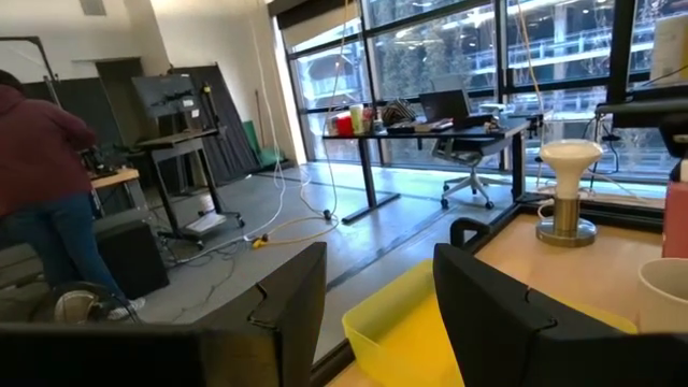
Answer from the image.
sideways move needed to align with the cup at pixel (662, 273)? Report lengths in meters.
=> 0.316 m right.
How far from the camera would you say the cup at pixel (662, 273) is? Report lengths in meters.
=> ~0.357 m.
What up/down adjustment of the end effector, in its own frame, centers it on the cup at pixel (662, 273)? Report lengths in meters.
=> 0.141 m down.
